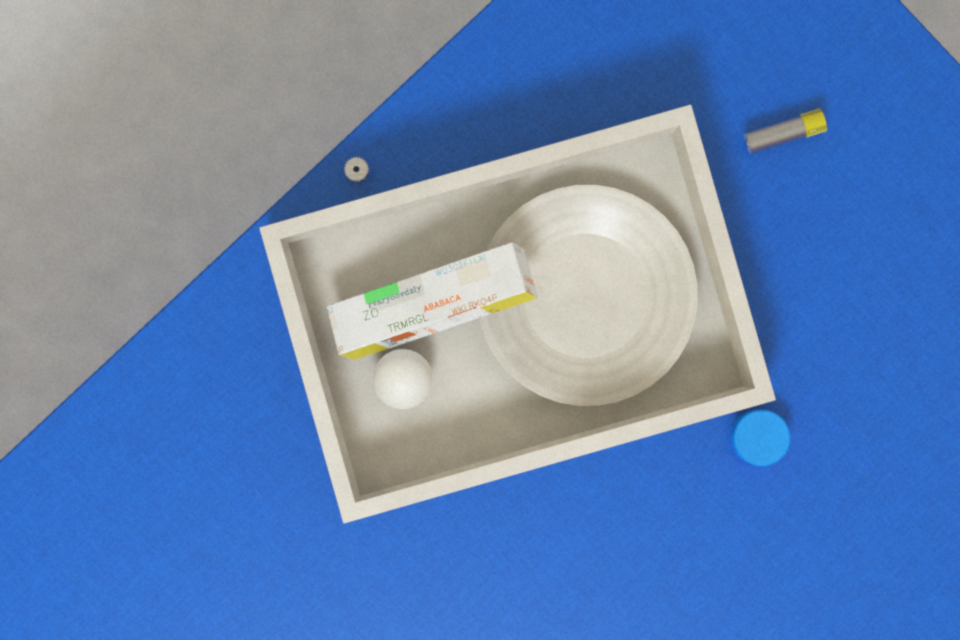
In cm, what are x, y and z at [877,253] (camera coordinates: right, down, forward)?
(35.2, -5.9, 170.1)

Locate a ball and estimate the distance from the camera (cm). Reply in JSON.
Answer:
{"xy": [402, 379], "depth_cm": 164.5}

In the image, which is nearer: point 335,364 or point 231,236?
point 335,364

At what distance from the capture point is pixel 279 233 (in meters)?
1.626

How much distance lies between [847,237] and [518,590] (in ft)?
1.401

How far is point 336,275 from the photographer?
1.698 m

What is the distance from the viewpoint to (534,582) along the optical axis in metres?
1.698

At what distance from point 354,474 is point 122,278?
772mm

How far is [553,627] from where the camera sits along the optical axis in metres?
1.698

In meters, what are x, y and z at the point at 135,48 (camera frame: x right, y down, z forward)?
(-0.425, -0.335, 2.372)

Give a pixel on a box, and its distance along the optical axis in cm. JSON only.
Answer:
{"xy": [432, 301], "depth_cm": 163.3}

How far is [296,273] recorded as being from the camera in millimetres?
1693

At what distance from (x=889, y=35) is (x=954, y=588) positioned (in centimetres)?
49.3

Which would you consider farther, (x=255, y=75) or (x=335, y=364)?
(x=255, y=75)

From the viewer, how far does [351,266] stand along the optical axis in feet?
5.571

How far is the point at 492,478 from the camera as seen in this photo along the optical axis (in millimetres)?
1624

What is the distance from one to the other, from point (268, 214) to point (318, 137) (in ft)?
2.238

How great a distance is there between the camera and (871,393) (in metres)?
1.700
